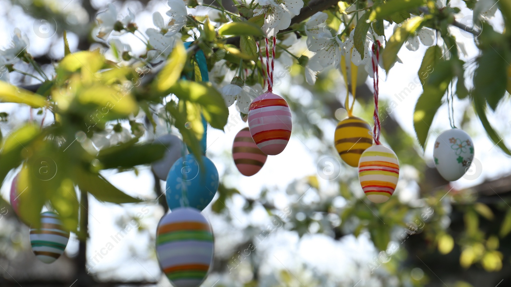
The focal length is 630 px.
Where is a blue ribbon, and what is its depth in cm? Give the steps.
Position in the image: (204, 79)
Opposite edges: (192, 41), (205, 152)
Apparent span = √((205 - 192)² + (152 - 41)²) = 112 px
Real span ≈ 7.1 cm
Distance from the camera = focal length · real span / apparent span = 630 · 7.1 / 112 = 39.9 cm
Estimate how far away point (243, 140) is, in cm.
47.3
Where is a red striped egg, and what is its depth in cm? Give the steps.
Position in the image: (270, 123)
Opposite edges: (267, 93), (273, 154)
Apparent span = √((273 - 267)² + (154 - 93)²) = 61 px
Real span ≈ 4.0 cm
Distance from the camera = focal length · real span / apparent span = 630 · 4.0 / 61 = 41.3 cm
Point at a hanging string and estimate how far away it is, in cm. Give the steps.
Position in the image: (375, 89)
Opposite edges: (377, 40), (378, 145)
Apparent span = √((378 - 377)² + (145 - 40)²) = 105 px
Real span ≈ 7.2 cm
Distance from the camera = focal length · real span / apparent span = 630 · 7.2 / 105 = 43.2 cm
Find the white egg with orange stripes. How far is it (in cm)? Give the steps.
Position in the image: (49, 238)
Opposite edges: (46, 263), (51, 212)
Apparent span = √((51 - 46)² + (263 - 212)²) = 51 px
Real span ≈ 3.5 cm
Distance from the camera = focal length · real span / apparent span = 630 · 3.5 / 51 = 43.2 cm
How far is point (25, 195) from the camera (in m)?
0.26
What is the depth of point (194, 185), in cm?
37.7
